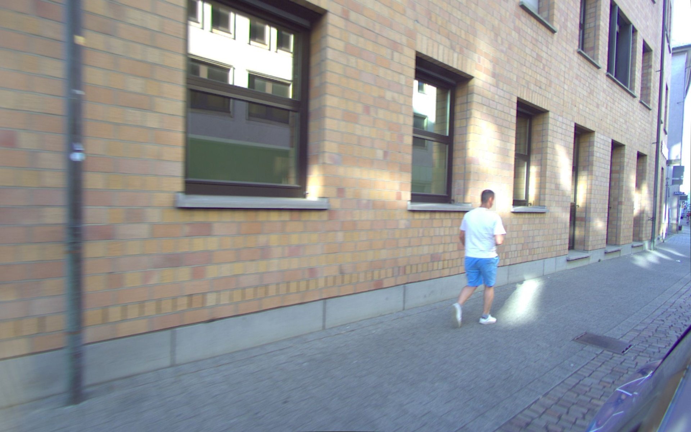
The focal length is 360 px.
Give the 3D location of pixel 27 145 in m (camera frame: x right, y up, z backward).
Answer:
(-2.14, 0.44, -2.44)

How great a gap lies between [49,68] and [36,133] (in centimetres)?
45

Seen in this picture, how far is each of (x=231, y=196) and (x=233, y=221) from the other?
10.6 inches

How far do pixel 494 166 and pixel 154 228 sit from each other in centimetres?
553

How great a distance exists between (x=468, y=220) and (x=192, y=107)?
11.3 feet

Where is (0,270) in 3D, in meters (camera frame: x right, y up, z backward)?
(-2.28, -0.38, -2.39)

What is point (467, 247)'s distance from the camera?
4591 millimetres

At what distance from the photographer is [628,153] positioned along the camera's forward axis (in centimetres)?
1145

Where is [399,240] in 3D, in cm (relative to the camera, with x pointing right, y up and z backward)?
(80, -38, -487)

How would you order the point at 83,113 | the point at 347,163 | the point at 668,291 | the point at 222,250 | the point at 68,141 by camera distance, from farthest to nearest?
1. the point at 668,291
2. the point at 347,163
3. the point at 222,250
4. the point at 83,113
5. the point at 68,141

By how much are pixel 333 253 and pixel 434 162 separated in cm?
309

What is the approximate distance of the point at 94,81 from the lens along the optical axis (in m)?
2.68

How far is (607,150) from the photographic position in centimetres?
1020

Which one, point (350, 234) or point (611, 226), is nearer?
point (350, 234)

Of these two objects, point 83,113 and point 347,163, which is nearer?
point 83,113

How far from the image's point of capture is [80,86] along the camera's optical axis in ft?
8.40

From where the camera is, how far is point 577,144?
9.94m

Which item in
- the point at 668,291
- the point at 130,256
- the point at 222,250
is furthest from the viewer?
the point at 668,291

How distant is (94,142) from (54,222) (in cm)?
62

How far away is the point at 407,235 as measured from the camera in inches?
196

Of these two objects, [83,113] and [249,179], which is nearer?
[83,113]

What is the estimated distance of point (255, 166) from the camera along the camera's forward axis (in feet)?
13.0

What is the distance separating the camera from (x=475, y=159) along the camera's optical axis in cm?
594
